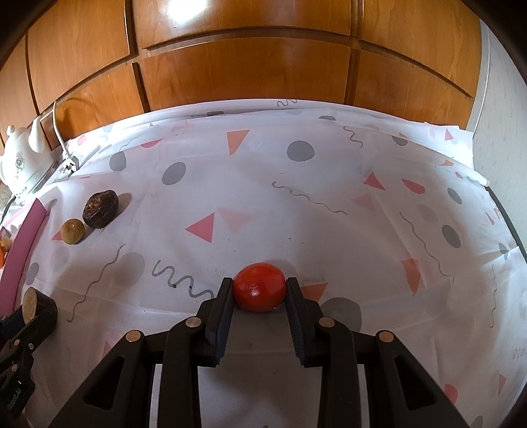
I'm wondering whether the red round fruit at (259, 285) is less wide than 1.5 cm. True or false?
false
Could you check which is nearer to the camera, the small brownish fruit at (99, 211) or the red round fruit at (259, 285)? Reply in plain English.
That would be the red round fruit.
